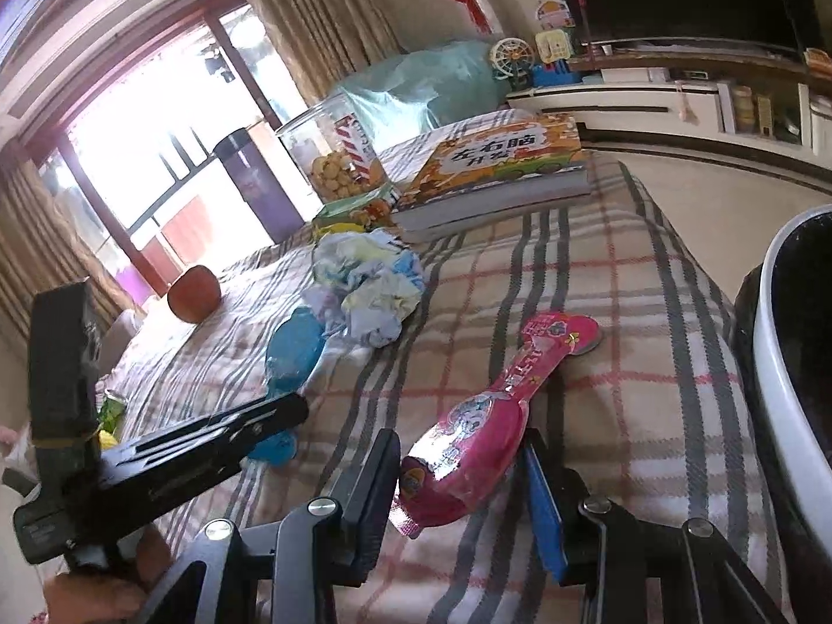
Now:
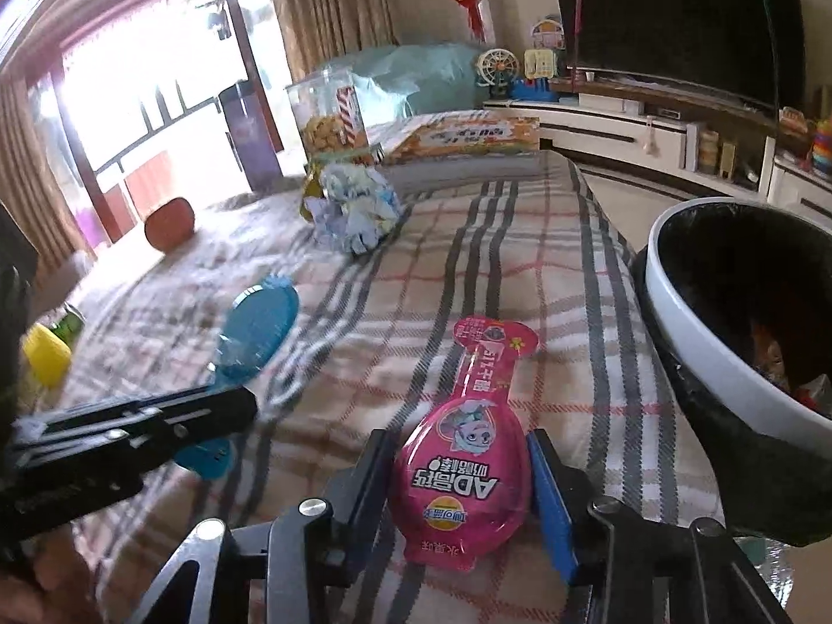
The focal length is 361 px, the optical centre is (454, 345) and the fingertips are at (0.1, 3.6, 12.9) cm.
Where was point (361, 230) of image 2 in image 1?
[376, 325]
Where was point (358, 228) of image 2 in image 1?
[371, 324]
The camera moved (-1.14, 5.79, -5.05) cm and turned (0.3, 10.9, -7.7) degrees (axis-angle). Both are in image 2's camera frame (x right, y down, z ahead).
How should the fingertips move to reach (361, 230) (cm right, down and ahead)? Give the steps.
Match in image 1: (376, 325)
Lens distortion: too large to triangulate
Depth by eye ≈ 22.1 cm
Right of the camera ≈ -6.0 cm
Down from the camera ≈ -7.5 cm
Offset = (right, down, depth) - fingertips = (-6.0, -7.5, 22.1) - (0.1, 3.6, 12.9) = (-6.1, -11.1, 9.2) cm
Between the fingers? no
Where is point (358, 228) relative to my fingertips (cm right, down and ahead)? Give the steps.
Match in image 1: (371, 324)
Lens distortion: too large to triangulate
Depth by eye ≈ 21.8 cm
Right of the camera ≈ -6.2 cm
Down from the camera ≈ -7.5 cm
Offset = (right, down, depth) - fingertips = (-6.2, -7.5, 21.8) - (0.1, 3.6, 12.9) = (-6.3, -11.1, 8.9) cm
Between the fingers? no
